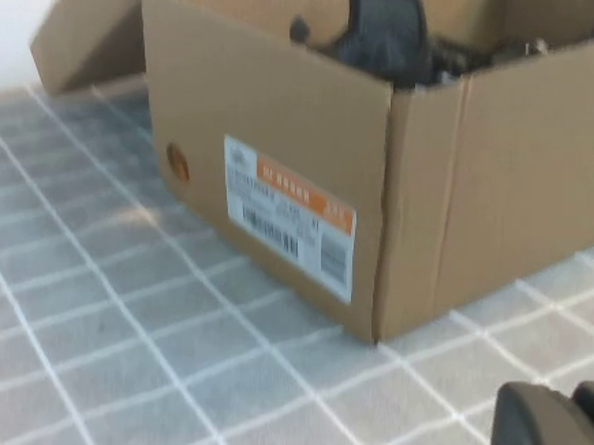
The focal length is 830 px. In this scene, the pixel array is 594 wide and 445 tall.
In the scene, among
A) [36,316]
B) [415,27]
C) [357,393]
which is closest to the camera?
[357,393]

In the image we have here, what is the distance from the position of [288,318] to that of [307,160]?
0.082 metres

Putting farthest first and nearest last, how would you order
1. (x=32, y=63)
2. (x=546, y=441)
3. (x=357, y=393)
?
(x=32, y=63), (x=357, y=393), (x=546, y=441)

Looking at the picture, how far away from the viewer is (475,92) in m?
0.356

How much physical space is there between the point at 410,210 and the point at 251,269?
0.401 feet

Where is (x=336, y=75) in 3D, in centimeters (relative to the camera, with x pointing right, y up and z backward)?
(1.6, 6.2, -35.8)

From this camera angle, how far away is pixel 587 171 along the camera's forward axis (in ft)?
1.439

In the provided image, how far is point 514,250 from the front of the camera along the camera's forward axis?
43.1cm

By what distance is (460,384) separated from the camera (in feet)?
1.229

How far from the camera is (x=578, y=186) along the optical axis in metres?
0.439

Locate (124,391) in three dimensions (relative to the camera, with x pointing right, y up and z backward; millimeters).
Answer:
(-78, -76, -367)

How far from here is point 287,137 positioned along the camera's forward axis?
40.1cm

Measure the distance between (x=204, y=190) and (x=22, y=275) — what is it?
0.379ft

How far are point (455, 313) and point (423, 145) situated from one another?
10.9 cm

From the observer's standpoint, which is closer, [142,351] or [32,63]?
[142,351]

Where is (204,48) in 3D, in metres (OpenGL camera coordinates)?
(-0.049, 0.091, -0.441)

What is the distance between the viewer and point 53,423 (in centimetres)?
34.8

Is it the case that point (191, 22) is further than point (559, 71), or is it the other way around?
point (191, 22)

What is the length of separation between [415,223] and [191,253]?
0.497ft

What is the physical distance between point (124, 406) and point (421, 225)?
154 mm

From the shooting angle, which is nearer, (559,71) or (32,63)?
(559,71)

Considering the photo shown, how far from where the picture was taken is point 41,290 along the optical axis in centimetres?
43.7

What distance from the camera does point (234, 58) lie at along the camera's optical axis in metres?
0.420
